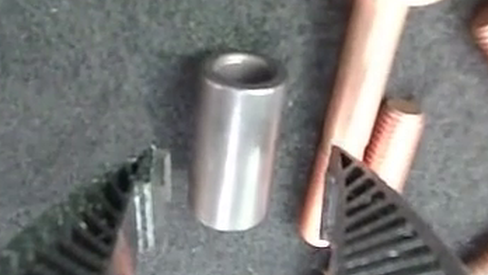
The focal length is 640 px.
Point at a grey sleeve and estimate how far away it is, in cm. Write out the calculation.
Position in the image: (236, 139)
Edge pixels: (223, 230), (247, 52)
Apparent size = sqrt((247 - 223)^2 + (230 - 52)^2) = 180 px
Physical size: about 4.0 cm
Distance = focal length * physical size / apparent size = 640 * 4.0 / 180 = 14.2 cm
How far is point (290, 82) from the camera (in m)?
0.145
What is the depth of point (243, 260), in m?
0.170
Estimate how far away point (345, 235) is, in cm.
10.1
